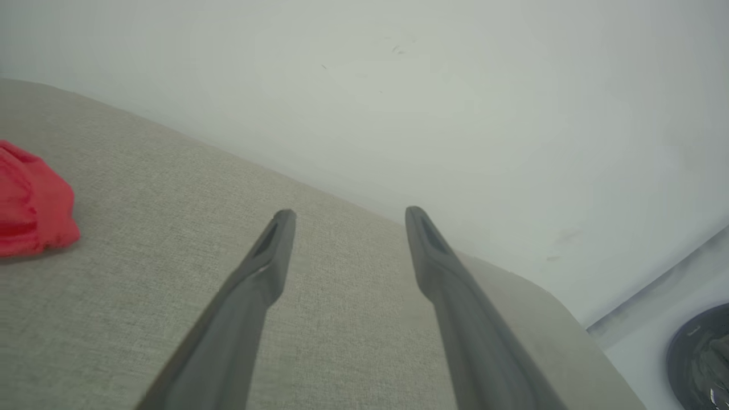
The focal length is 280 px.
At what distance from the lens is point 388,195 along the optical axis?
2.182 feet

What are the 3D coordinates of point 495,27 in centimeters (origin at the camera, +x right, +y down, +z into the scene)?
(24.7, -31.4, 50.7)

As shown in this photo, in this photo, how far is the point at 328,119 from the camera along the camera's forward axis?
0.562m

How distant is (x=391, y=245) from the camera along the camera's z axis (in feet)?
1.385

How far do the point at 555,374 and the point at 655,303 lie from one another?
1.036 meters

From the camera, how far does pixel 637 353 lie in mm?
976

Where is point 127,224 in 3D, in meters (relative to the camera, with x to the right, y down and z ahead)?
(-0.197, 0.023, 0.229)

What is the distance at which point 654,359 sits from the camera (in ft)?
3.020

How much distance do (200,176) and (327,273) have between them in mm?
191

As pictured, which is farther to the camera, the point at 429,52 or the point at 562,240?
the point at 562,240

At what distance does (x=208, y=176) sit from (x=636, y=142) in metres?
0.939

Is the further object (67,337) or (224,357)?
(67,337)

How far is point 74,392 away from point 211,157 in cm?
30.0

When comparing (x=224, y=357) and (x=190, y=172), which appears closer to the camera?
(x=224, y=357)

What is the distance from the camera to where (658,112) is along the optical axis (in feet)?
2.071

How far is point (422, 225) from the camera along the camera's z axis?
9.2 cm

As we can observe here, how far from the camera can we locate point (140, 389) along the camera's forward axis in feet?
0.503
